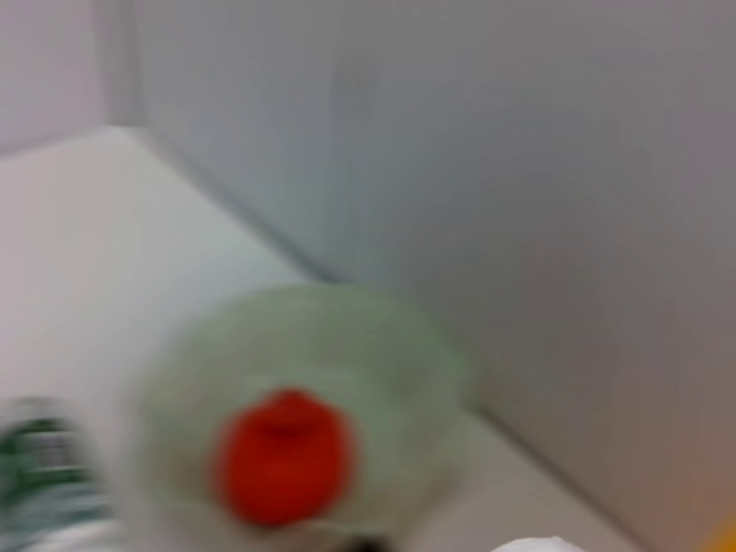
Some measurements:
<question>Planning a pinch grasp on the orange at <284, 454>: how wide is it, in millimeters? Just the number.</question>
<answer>86</answer>
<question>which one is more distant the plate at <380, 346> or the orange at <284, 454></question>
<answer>plate</answer>
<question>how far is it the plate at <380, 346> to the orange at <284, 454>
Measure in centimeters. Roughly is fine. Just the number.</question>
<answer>11</answer>
